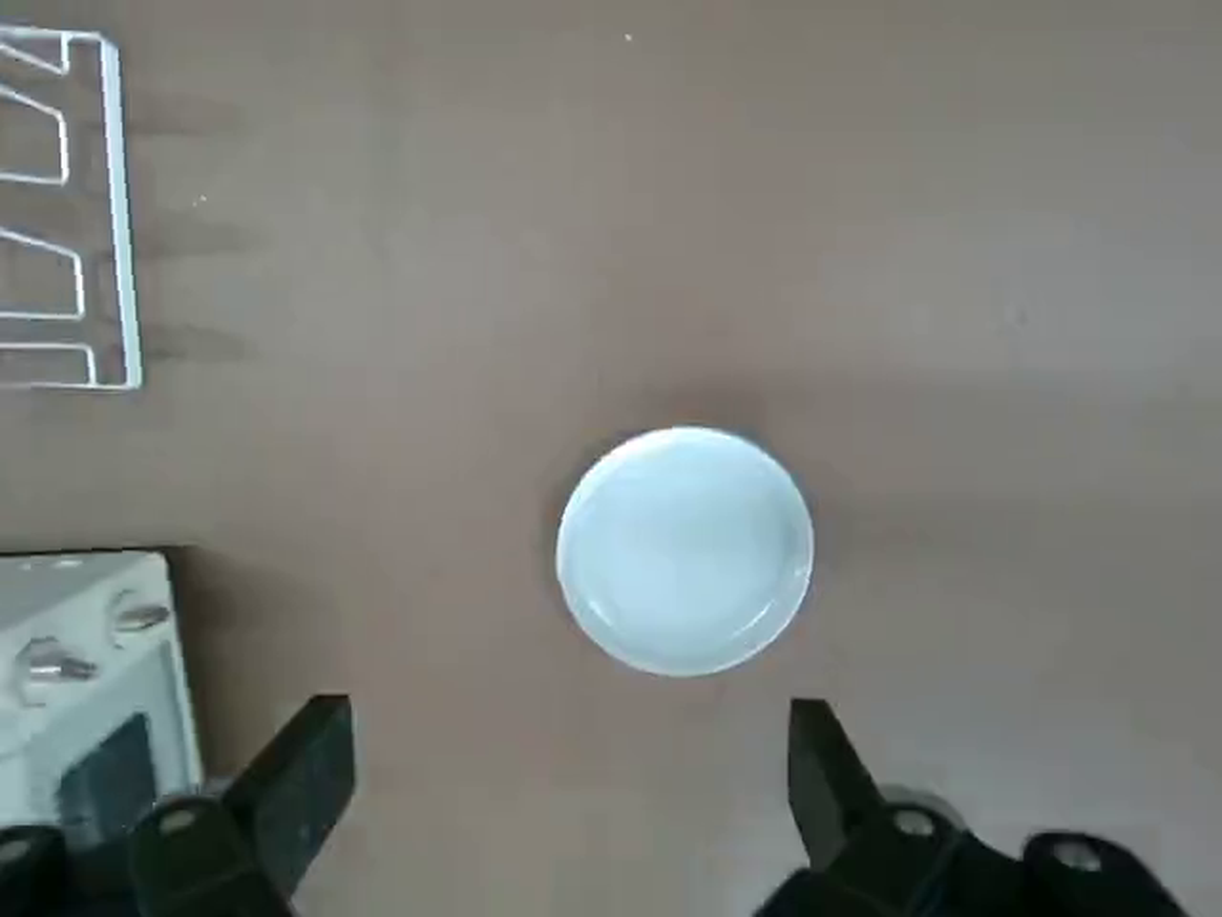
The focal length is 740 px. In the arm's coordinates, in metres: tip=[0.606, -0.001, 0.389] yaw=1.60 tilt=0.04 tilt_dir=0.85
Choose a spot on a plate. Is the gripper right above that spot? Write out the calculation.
Plate: at (684, 543)
Where the gripper would land: (597, 461)
Gap right in the image ~ 0.063 m
Gap up in the image ~ -0.062 m
Image right, in the arm's axes = (cos(yaw), sin(yaw)) = (cos(1.60), sin(1.60)) = (-0.029, 1.000)
Image up, in the arm's axes = (-sin(yaw), cos(yaw)) = (-1.000, -0.029)
Move = gap right * image right + gap up * image up = 0.063 * (-0.029, 1.000) + (-0.062) * (-1.000, -0.029) = (0.060, 0.065) m
Target = tip + move = (0.606, -0.001) + (0.060, 0.065) = (0.666, 0.064) m
Length of the move = sqrt(0.060**2 + 0.065**2) = 0.088 m
Lined up (within 0.02 m)? 0.088 >= 0.02, so no
